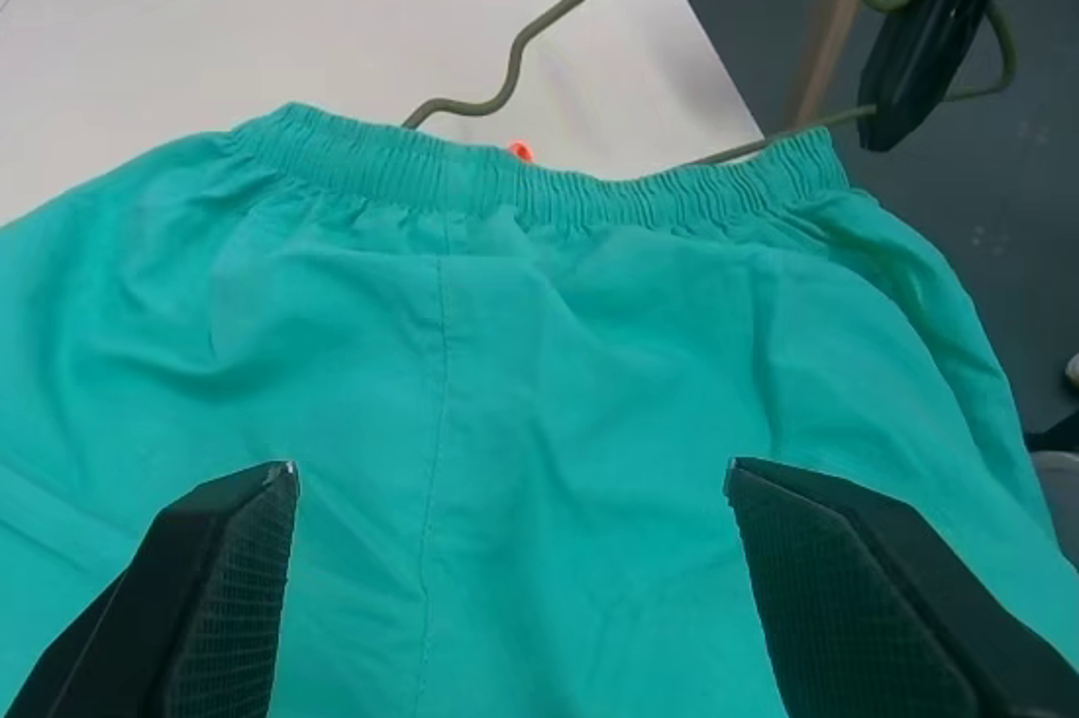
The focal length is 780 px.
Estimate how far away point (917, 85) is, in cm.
30.4
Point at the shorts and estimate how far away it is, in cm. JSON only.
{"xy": [511, 363], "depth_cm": 21.4}
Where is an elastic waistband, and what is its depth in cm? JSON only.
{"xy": [348, 157], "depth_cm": 28.4}
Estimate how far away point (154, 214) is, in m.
0.266
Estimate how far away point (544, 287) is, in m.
0.226
